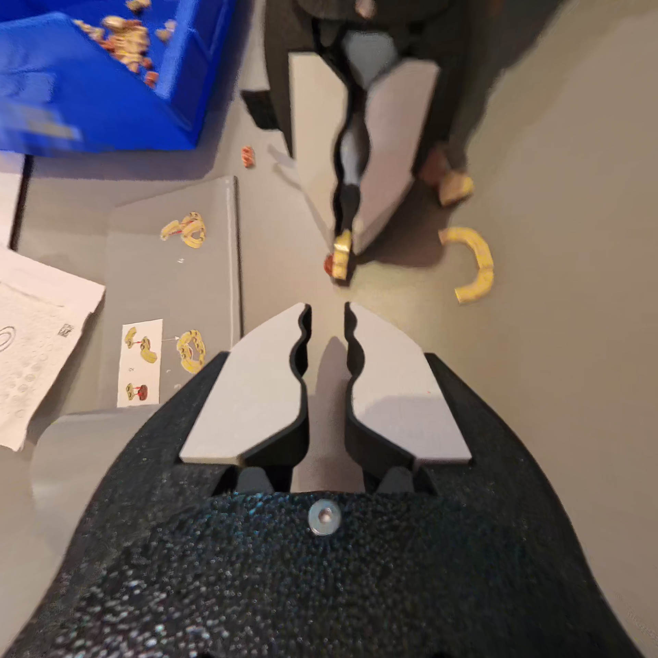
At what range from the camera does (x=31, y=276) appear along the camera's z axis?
0.839 feet

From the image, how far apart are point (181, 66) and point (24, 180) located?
24.0 cm

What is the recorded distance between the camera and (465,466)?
61 millimetres

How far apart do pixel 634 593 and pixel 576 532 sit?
31mm

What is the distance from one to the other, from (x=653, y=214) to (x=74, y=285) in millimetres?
420

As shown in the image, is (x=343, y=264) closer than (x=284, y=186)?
Yes

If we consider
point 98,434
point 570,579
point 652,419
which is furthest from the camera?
point 98,434

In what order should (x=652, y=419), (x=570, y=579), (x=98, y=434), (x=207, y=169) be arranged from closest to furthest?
1. (x=570, y=579)
2. (x=652, y=419)
3. (x=98, y=434)
4. (x=207, y=169)

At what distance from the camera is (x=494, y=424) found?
0.071 metres

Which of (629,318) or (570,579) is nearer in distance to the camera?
(570,579)

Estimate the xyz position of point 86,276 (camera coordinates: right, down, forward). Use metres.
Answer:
(-0.219, -0.048, 0.250)

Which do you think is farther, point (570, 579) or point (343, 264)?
point (343, 264)

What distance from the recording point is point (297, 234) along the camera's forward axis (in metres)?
0.206

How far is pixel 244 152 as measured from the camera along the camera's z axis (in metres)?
0.226

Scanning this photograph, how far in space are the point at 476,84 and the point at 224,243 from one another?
0.213 metres

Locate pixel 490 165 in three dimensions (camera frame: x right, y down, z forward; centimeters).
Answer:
(10.6, -10.7, 18.1)

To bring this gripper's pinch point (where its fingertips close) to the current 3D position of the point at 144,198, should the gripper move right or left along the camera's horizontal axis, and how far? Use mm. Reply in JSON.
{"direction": "left", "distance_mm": 164}

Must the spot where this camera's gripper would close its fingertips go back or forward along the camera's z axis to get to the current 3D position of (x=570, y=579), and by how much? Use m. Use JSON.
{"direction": "back", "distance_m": 0.097}

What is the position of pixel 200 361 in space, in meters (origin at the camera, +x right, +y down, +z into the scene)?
(-0.095, 0.024, 0.205)

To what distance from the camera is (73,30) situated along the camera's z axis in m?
0.146

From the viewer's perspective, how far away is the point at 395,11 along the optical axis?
105mm

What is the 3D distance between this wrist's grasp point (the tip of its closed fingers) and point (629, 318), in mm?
164

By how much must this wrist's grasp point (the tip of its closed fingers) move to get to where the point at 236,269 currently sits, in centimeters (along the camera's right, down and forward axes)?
(-6.9, -3.5, 6.8)

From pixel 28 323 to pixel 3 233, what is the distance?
0.381 feet

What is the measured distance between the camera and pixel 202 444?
6.5 cm

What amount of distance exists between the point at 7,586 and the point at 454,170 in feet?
1.492

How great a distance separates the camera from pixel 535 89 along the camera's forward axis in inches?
7.14
